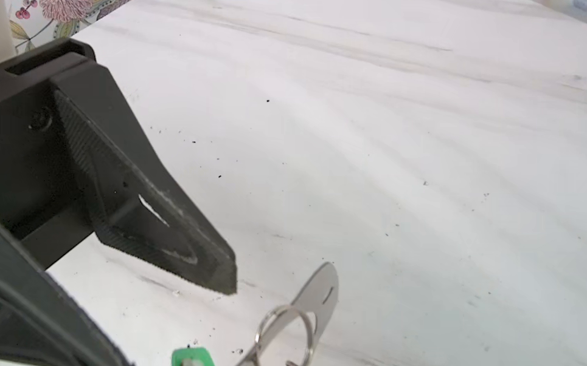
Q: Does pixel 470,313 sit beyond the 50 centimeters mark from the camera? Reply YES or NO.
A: NO.
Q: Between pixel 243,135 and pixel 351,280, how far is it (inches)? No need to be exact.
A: About 7 inches.
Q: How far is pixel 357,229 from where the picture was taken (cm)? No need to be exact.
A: 40 centimeters, roughly.
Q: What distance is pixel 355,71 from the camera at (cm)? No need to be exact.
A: Somewhere near 51 centimeters.
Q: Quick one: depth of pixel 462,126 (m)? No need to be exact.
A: 0.47 meters, roughly.
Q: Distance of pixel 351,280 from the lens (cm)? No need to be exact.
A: The camera is 38 centimeters from pixel 351,280.
